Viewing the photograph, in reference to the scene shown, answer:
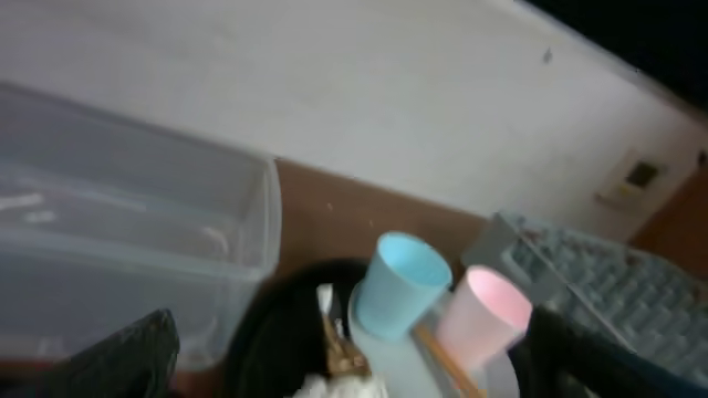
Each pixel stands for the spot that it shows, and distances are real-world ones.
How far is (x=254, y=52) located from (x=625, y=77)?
2.314 ft

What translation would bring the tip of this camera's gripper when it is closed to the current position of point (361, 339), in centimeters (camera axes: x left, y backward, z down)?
(-0.7, -25.1, 10.2)

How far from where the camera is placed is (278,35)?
1.736ft

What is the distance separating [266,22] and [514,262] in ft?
1.608

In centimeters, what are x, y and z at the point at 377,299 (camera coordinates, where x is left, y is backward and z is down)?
(-2.2, -34.0, 9.4)

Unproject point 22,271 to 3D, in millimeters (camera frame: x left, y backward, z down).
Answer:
(181, -194, 39)

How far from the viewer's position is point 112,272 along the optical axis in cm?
20.1

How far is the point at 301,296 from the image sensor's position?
36.6 cm

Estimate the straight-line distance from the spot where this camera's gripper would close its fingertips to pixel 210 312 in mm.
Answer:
180

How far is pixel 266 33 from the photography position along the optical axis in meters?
0.524

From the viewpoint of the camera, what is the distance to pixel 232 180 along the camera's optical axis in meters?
0.377

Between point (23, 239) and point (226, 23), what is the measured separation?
425mm

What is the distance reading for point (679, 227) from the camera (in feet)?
2.945

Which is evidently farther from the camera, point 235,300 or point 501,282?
point 501,282

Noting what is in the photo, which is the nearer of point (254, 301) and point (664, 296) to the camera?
point (254, 301)

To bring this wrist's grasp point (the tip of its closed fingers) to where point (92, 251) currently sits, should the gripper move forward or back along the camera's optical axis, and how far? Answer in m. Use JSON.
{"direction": "forward", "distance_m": 0.093}

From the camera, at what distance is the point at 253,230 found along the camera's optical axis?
0.352 m

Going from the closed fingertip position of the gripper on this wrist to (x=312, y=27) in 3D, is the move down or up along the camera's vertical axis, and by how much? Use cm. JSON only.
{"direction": "up", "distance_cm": 29.1}

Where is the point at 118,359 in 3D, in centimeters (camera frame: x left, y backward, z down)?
(4.8, -7.2, 3.2)

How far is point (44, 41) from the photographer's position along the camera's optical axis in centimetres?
47.3

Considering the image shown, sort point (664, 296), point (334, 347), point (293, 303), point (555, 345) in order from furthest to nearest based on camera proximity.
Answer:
1. point (664, 296)
2. point (293, 303)
3. point (334, 347)
4. point (555, 345)

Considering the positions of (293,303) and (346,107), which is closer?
(293,303)

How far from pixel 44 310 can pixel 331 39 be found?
48.0 cm

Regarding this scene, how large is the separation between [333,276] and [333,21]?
377mm

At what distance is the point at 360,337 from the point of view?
0.349 meters

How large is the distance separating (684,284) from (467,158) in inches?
18.83

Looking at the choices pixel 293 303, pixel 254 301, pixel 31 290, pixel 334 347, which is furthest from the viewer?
pixel 293 303
